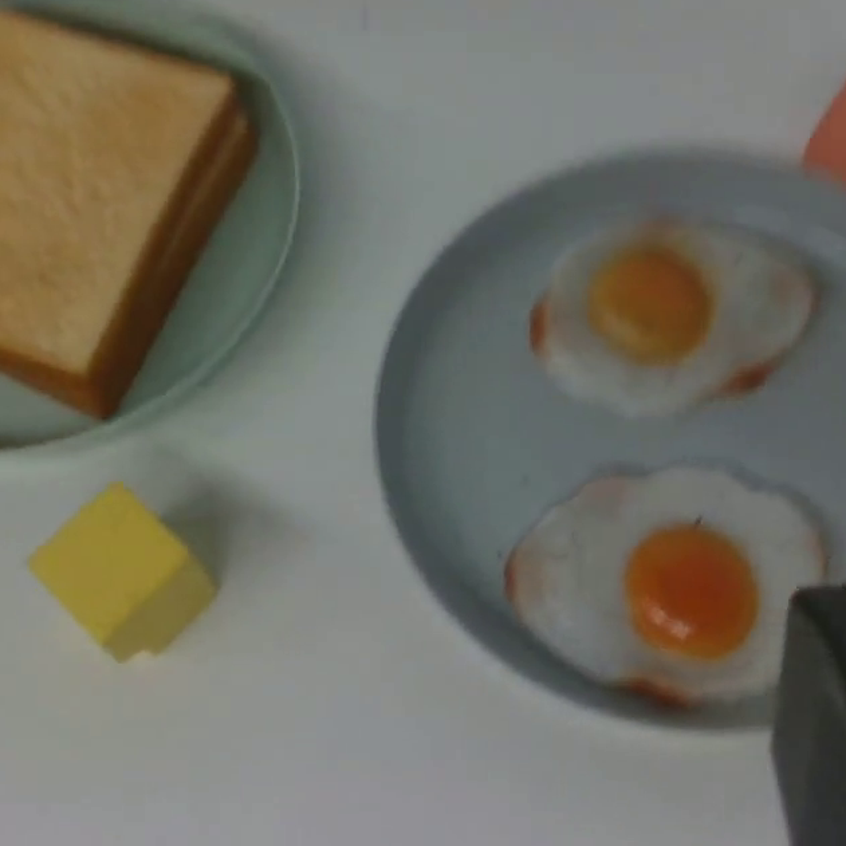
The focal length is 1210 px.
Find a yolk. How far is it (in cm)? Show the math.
Location: (689, 586)
Endpoints: (677, 526), (706, 658)
Span in pixels = √((706 − 677)² + (658 − 526)²) = 135 px
Actual span ≈ 3.8 cm
Depth = focal length × actual span ÷ span in pixels = 1210 × 3.8 ÷ 135 = 34.1 cm
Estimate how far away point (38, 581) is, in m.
0.38
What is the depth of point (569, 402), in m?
0.38
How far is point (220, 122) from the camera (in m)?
0.41
